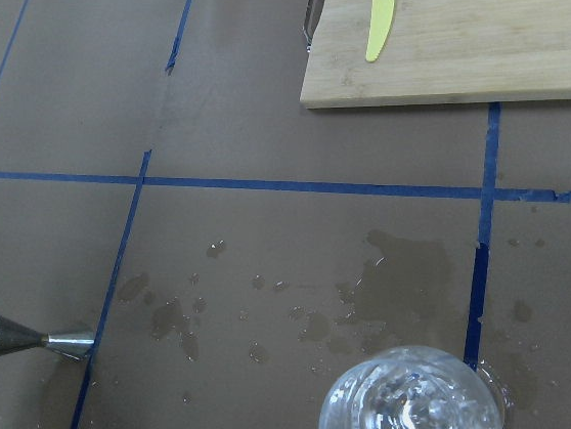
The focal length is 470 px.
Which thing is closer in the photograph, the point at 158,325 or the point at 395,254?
the point at 395,254

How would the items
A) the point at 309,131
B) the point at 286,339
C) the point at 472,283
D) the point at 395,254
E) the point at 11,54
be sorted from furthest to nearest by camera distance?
the point at 11,54
the point at 309,131
the point at 286,339
the point at 395,254
the point at 472,283

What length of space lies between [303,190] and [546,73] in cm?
23.5

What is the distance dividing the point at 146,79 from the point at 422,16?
36.8 centimetres

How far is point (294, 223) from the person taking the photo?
0.468 meters

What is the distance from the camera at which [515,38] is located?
396mm

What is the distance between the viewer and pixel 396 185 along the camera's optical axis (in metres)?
0.429

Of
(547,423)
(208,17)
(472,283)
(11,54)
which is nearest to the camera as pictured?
(547,423)

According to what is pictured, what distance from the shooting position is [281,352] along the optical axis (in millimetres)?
435

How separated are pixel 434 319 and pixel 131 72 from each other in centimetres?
51.6

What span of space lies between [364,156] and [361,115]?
45 mm

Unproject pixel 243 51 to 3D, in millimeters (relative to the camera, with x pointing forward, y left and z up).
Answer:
(567, 51, 195)

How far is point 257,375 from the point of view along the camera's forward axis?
441mm

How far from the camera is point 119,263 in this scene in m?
0.565

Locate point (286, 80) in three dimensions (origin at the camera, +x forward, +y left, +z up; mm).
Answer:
(524, -1, 149)

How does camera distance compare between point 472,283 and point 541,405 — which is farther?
point 472,283

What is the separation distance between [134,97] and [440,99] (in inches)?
16.04

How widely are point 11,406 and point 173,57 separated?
18.84 inches

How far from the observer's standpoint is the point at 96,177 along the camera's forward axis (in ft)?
2.061

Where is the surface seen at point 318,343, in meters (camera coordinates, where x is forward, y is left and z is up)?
(0.421, -0.030, -0.115)

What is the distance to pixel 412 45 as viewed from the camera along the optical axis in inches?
17.38

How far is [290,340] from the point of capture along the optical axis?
0.435 meters

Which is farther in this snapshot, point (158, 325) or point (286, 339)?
point (158, 325)
